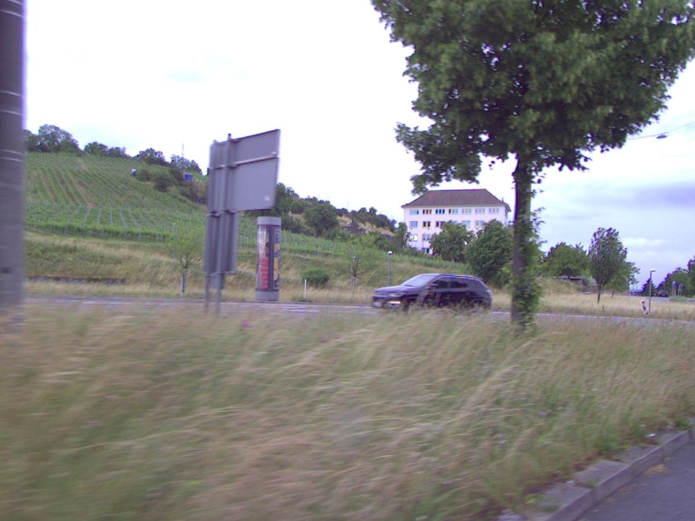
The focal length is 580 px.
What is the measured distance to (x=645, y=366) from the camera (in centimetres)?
820

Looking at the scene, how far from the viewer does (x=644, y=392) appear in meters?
6.76

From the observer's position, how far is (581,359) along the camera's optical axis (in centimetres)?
834

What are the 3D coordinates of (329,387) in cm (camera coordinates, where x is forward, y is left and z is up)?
(480, 15, -102)

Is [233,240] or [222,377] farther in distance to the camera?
[233,240]

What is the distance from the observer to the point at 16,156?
551cm

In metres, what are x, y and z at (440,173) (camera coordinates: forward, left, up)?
(10.73, -1.63, 1.48)

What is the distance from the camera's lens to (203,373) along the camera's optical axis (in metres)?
5.14

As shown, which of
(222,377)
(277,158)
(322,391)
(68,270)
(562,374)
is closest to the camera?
(222,377)

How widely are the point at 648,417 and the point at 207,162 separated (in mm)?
7500

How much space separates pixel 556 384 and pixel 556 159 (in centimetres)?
561

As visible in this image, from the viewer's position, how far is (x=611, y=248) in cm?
5616

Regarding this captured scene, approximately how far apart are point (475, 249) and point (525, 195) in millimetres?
40484

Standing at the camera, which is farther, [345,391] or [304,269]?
[304,269]

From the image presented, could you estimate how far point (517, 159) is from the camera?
1009cm

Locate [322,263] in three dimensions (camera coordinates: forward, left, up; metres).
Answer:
(60.71, 2.73, -0.30)

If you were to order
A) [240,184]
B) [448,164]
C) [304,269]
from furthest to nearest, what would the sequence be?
1. [304,269]
2. [448,164]
3. [240,184]

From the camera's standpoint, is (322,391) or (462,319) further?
(462,319)

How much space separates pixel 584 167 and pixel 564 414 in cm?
620

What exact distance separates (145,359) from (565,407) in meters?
4.01

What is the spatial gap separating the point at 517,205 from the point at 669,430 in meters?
5.47

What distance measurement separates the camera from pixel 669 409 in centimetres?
695

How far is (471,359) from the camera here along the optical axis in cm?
737
